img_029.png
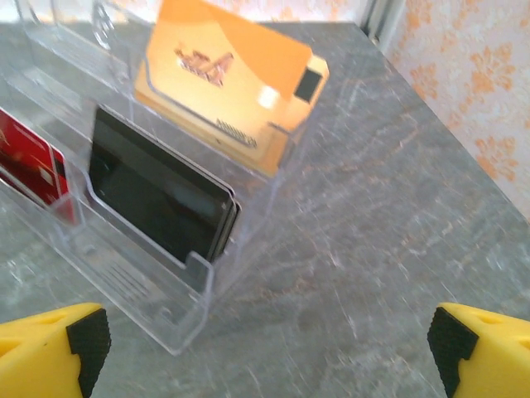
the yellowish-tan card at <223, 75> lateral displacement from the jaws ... left: 2 centimeters
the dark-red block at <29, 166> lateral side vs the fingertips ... left
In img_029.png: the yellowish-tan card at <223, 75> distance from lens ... 15 centimeters
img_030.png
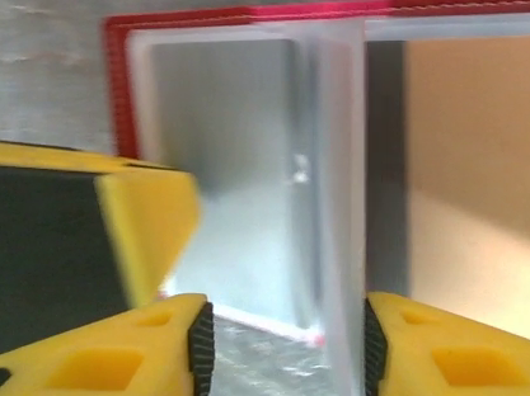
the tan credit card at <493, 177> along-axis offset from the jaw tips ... 3 centimeters
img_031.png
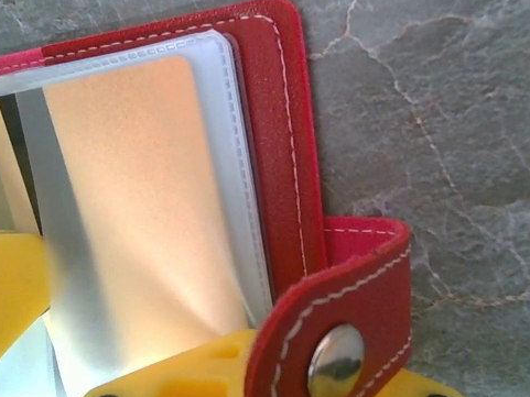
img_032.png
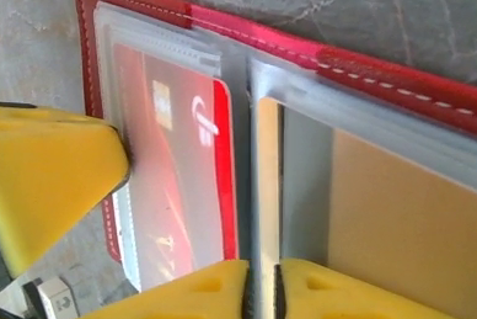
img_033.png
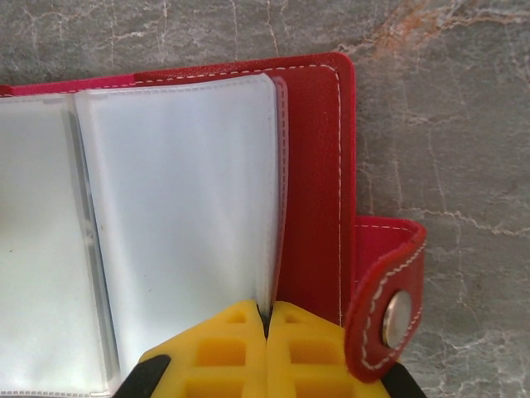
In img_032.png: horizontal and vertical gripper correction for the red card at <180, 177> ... left: 2 centimeters; up: 1 centimeter
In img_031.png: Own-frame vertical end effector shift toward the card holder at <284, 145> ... up
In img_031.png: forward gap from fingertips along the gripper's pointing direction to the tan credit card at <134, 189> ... 1 centimeter
